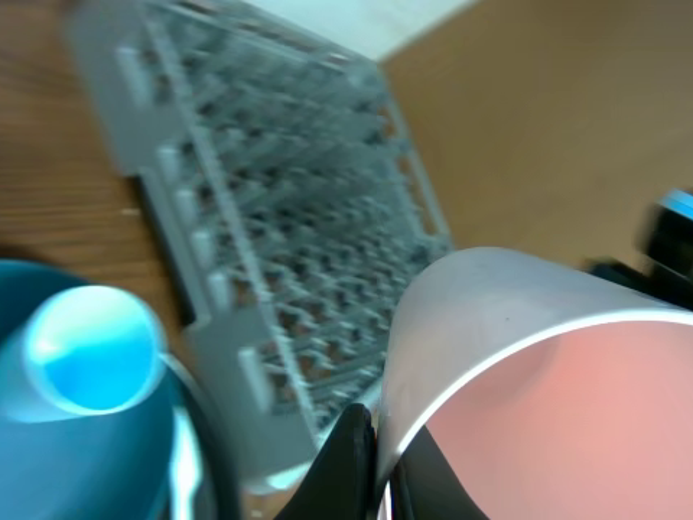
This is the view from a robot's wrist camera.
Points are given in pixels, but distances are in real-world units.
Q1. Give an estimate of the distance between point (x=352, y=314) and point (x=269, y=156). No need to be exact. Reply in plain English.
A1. Measured in 3D, the distance from point (x=352, y=314) to point (x=269, y=156) is 9 inches.

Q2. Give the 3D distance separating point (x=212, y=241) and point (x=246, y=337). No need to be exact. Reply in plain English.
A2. Point (x=212, y=241) and point (x=246, y=337) sit about 3 inches from each other.

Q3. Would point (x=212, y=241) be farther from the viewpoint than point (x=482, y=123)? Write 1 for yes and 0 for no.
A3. 0

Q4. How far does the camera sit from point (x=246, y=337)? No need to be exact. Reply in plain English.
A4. Point (x=246, y=337) lies at roughly 16 inches from the camera.

